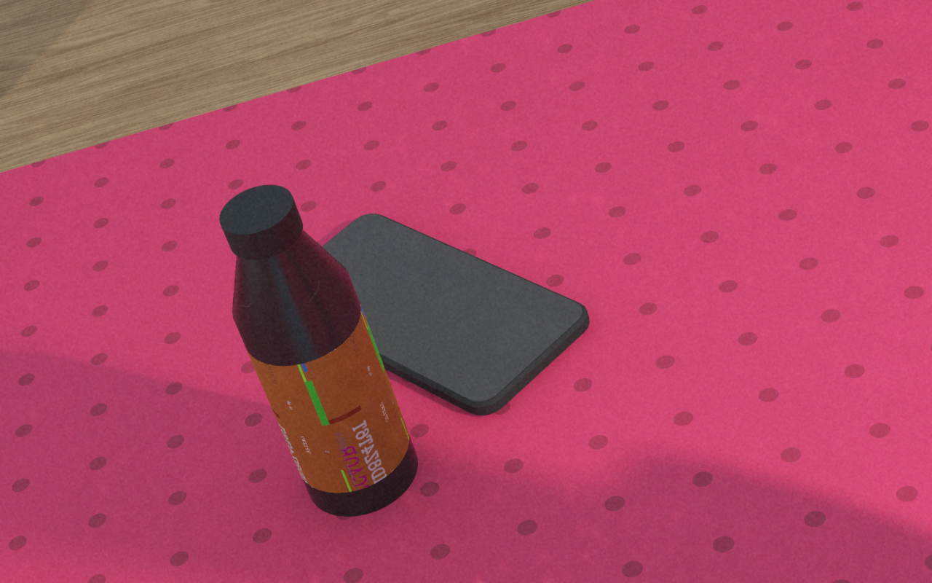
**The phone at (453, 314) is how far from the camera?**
~94.4 centimetres.

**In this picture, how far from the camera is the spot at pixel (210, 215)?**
~106.6 centimetres.

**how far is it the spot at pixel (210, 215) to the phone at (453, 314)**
~18.2 centimetres.

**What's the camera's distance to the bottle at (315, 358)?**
~81.6 centimetres.

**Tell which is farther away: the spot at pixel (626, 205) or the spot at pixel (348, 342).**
The spot at pixel (626, 205).

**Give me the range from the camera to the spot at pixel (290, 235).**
~79.4 centimetres.

